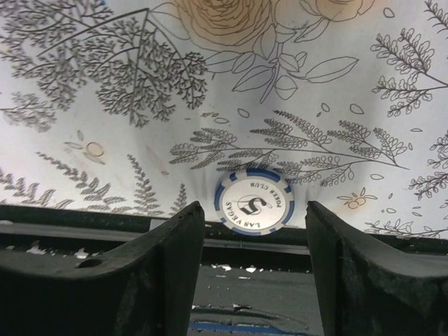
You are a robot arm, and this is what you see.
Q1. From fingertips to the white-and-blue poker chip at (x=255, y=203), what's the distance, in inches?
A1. 0.2in

